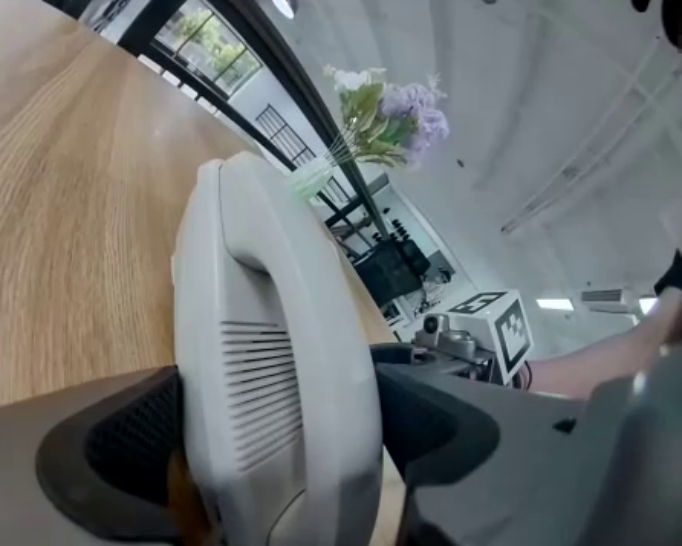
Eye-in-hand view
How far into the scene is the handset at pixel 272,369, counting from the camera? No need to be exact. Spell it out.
four inches
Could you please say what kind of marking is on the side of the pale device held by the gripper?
A row of parallel slots
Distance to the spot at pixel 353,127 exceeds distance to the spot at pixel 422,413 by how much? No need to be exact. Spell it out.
ten inches
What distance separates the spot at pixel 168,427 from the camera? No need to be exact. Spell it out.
three inches
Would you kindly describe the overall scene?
A gripper holds a pale plastic device with a curved handle beside a wooden tabletop, with a vase of flowers just behind it. The wide, tilted view also shows a bright room with windows, a high pale ceiling and a cube bearing printed markers. Part of a person's arm is visible at the right.
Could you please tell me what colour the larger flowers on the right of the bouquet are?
Light purple
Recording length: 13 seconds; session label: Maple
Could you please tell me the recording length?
13 seconds
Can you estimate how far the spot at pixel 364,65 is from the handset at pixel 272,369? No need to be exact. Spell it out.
two hundred forty-two inches
